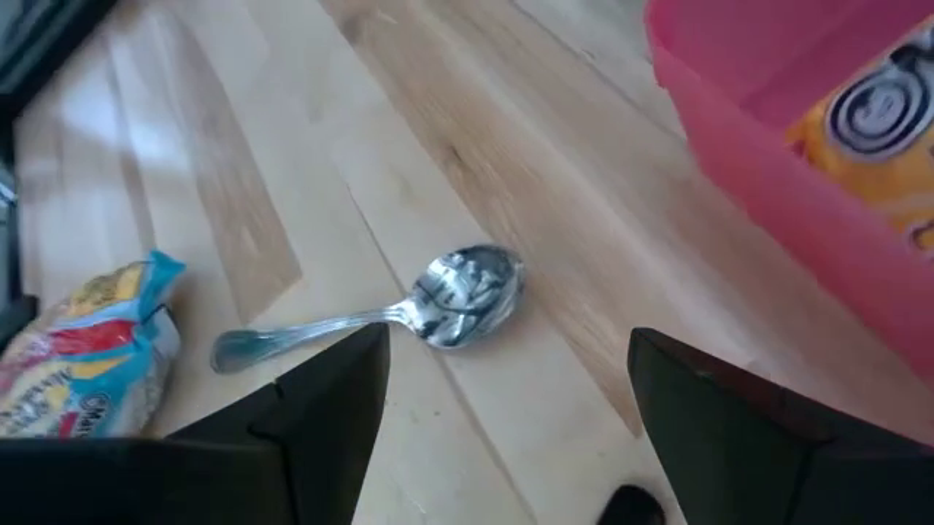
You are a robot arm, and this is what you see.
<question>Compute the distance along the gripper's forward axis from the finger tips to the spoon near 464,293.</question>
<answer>6.4 cm.</answer>
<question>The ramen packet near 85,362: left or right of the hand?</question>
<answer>Left.</answer>
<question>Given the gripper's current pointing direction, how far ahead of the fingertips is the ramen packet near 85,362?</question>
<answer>9.8 cm.</answer>
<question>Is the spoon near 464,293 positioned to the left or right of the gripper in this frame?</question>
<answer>Left.</answer>
